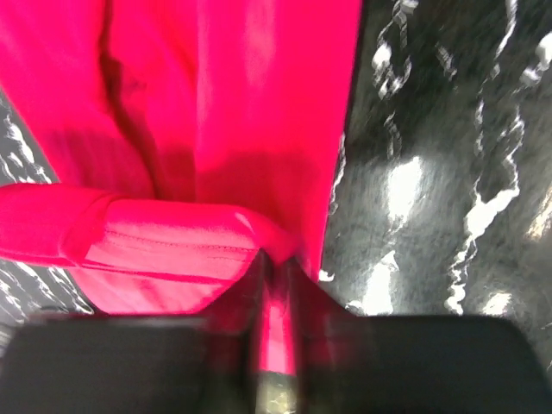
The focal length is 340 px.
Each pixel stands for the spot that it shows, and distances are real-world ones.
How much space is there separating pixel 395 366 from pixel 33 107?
0.796ft

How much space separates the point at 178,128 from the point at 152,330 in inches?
6.06

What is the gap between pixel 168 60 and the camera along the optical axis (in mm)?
156

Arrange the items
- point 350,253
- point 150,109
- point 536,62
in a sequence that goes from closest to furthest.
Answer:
point 536,62 → point 150,109 → point 350,253

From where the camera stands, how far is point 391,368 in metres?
0.030

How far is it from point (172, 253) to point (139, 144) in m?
0.072

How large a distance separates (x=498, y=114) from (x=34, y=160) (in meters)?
0.292

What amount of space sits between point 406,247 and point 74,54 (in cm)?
19.7

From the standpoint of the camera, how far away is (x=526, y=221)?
14.8 centimetres

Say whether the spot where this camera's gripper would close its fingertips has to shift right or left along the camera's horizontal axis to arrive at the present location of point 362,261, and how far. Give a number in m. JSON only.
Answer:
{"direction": "right", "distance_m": 0.050}

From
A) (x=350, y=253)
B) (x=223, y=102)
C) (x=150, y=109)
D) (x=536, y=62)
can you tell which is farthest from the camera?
(x=350, y=253)

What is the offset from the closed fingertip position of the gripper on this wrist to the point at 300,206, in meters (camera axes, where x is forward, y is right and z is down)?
(0.024, 0.013, -0.021)

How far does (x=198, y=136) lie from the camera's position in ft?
0.536

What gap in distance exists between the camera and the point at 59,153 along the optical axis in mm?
212

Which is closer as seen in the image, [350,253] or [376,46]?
[376,46]

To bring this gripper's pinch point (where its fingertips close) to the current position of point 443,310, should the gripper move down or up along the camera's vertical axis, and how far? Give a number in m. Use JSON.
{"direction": "down", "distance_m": 0.039}

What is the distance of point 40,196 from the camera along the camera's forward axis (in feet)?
0.540

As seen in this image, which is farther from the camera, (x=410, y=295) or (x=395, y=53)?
(x=410, y=295)

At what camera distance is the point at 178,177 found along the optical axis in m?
0.187

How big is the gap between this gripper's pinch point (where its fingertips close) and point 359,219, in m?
0.055

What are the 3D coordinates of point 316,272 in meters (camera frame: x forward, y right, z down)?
(0.208, 0.023, 0.038)

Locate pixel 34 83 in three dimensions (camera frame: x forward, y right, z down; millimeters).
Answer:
(188, -138, -72)

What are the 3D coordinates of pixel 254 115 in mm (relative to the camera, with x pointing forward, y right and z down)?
(153, -11, -43)

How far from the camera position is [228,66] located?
14.4cm

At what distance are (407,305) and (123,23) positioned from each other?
0.212m

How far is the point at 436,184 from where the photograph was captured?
15.3 cm
